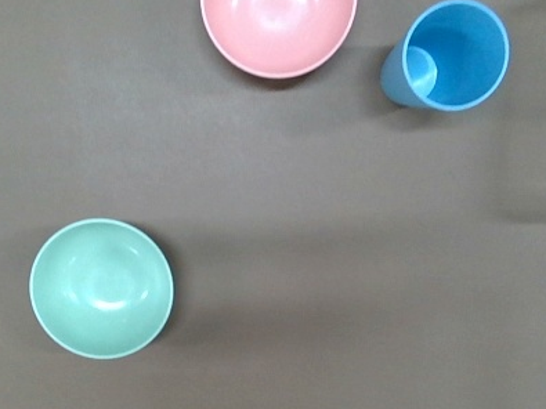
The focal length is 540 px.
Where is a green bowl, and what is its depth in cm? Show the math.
Position in the image: (102, 290)
Opposite edges: (31, 288), (172, 288)
Span in the image = 172 − 31 = 141 px
Physical span ≈ 13.5 cm
Distance from the camera = focal length × physical span ÷ span in the image = 540 × 13.5 ÷ 141 = 51.7 cm
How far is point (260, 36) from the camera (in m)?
0.50
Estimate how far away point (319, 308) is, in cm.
55.5
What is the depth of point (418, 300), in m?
0.55
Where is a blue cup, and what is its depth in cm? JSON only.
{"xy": [447, 64], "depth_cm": 49.2}
